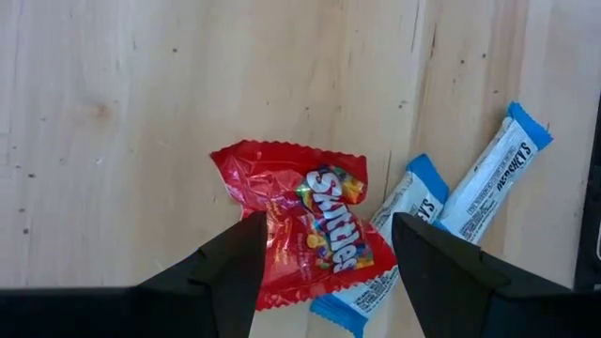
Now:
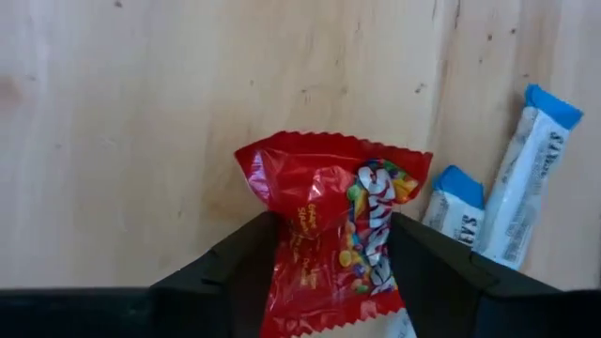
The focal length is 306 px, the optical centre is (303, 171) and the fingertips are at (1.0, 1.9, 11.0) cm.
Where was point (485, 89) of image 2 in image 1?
[459, 103]
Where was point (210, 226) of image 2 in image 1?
[234, 209]
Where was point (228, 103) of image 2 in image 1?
[249, 119]
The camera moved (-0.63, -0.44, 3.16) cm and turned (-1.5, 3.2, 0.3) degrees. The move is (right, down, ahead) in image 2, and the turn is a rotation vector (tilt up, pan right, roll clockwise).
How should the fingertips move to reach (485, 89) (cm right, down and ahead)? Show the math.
Match in image 1: (459, 103)
Lens distortion: small
With the camera's turn undone = (459, 103) rotated by (1.5, -3.2, -0.3) degrees = (439, 96)
Parallax in x = 439 − 485 = -46 px
Pixels from centre = 439 − 303 = 136 px
Depth = (focal length × move right − pixels from centre × move ahead) ÷ parallax = (306 × (-0.63) − 136 × 3.16) ÷ (-46) = (-192.78 − 429.76) ÷ (-46) = -622.54 ÷ (-46) = 13.5 cm
Right of the camera = (x − centre x) × depth ÷ focal length = (485 − 303) × 13.5 ÷ 306 = 8.0 cm
Down from the camera = (y − centre y) × depth ÷ focal length = (89 − 171) × 13.5 ÷ 306 = -3.6 cm
From the fingertips = (right, down, depth) − fingertips = (8.0, -3.6, 13.5) − (1.0, 1.9, 11.0) = (7.0, -5.5, 2.5) cm
Between the fingers? no
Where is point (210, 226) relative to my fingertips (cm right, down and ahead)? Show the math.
Match in image 1: (234, 209)
Lens distortion: small
With the camera's turn undone = (234, 209) rotated by (1.5, -3.2, -0.3) degrees = (216, 202)
Parallax in y = 202 − 226 = -24 px
Pixels from centre = 202 − 171 = 31 px
Depth = (focal length × move down − pixels from centre × move ahead) ÷ parallax = (306 × (-0.44) − 31 × 3.16) ÷ (-24) = (-134.64 − 97.96) ÷ (-24) = -232.6 ÷ (-24) = 9.7 cm
Right of the camera = (x − centre x) × depth ÷ focal length = (210 − 303) × 9.7 ÷ 306 = -2.9 cm
Down from the camera = (y − centre y) × depth ÷ focal length = (226 − 171) × 9.7 ÷ 306 = 1.7 cm
From the fingertips = (right, down, depth) − fingertips = (-2.9, 1.7, 9.7) − (1.0, 1.9, 11.0) = (-3.9, -0.2, -1.3) cm
Between the fingers? maybe
